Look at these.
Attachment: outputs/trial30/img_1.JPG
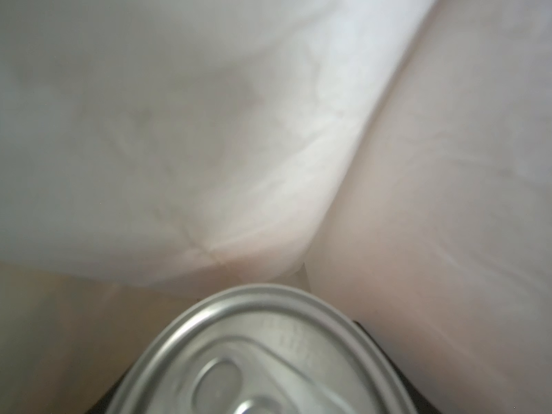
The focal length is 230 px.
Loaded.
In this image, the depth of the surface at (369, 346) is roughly 6.5 cm.
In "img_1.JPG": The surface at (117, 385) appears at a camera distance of 6.2 cm.
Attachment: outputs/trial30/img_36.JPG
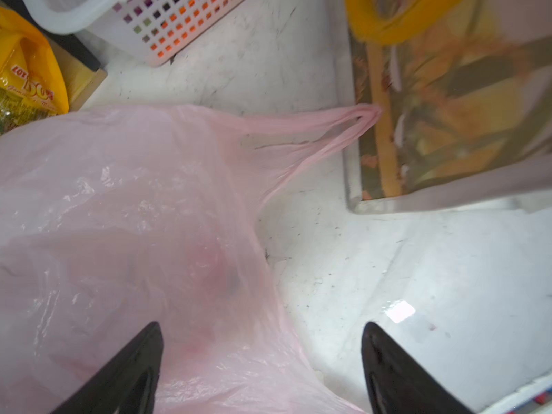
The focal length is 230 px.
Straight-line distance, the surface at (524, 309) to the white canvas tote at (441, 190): 15.1 cm.
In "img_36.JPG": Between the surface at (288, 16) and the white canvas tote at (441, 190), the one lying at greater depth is the surface at (288, 16).
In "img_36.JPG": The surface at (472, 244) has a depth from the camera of 20.5 cm.
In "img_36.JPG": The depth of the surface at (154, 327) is 8.8 cm.
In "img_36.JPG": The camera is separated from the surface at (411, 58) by 14.2 cm.
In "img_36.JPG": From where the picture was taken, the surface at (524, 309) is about 19.6 cm away.
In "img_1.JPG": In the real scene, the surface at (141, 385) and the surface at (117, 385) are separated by 0.6 cm, point to point.
